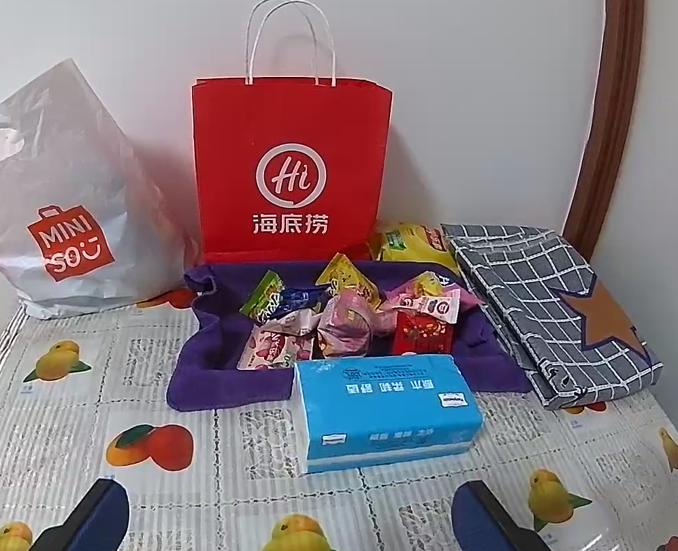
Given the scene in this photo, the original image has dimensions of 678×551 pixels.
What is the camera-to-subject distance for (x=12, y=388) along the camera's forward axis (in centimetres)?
34.9

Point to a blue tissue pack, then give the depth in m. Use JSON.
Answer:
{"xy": [386, 410], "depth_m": 0.321}

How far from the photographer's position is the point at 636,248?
0.633m

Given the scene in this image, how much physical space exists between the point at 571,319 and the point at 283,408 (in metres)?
0.439

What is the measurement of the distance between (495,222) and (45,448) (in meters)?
0.766

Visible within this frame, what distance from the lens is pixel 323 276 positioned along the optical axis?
1.777ft

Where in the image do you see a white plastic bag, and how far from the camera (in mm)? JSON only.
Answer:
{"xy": [52, 202], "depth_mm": 380}

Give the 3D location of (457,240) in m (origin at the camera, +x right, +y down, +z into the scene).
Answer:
(0.174, -0.057, 0.600)

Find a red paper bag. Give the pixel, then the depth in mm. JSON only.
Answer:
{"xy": [291, 168], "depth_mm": 493}

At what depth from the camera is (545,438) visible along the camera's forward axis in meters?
0.383

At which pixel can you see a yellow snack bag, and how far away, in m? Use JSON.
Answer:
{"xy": [410, 243], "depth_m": 0.619}

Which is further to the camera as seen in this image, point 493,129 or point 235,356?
point 493,129

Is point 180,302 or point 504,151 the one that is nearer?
point 180,302

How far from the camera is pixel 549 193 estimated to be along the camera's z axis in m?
0.734

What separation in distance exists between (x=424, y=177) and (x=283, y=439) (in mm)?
485

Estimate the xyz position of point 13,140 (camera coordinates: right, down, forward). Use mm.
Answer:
(-307, -156, 308)

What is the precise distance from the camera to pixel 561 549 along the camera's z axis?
270mm

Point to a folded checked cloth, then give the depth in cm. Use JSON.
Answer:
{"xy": [556, 311], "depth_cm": 55.7}

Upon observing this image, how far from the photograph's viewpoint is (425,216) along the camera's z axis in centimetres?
70.8

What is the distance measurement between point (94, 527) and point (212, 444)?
283mm

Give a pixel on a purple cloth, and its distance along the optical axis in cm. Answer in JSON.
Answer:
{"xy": [202, 372], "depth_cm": 36.0}

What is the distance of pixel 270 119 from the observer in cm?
45.6
